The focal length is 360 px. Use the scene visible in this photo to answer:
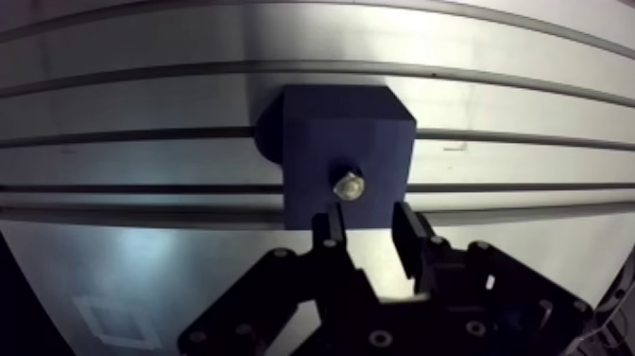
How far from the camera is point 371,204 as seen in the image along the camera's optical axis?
0.21 meters

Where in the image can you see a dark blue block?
[345,142]

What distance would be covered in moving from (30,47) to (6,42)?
0.03 m

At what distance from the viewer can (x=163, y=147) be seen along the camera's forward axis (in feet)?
0.89

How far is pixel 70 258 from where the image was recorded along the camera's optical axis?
1.029ft

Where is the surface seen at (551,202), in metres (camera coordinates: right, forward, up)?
(0.254, 0.309, -0.021)

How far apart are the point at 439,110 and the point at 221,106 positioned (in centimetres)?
16.3

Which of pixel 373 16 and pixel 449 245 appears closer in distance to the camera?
pixel 449 245

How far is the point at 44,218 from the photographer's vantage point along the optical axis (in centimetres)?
29.2

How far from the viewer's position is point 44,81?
0.777 ft

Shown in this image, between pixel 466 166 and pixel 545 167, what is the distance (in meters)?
0.09

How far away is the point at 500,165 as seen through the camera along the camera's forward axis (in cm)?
28.6

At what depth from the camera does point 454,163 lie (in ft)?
0.93

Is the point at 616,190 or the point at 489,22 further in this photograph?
the point at 616,190

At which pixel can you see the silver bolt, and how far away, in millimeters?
(348, 183), 201 millimeters

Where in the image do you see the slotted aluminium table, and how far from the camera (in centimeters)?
[529, 103], 25.6 centimeters

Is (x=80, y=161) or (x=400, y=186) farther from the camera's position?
(x=80, y=161)

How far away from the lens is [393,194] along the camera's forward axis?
0.21m

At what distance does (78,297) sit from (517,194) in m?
0.48

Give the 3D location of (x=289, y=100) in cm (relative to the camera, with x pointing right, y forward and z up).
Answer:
(-0.9, 21.6, 4.9)
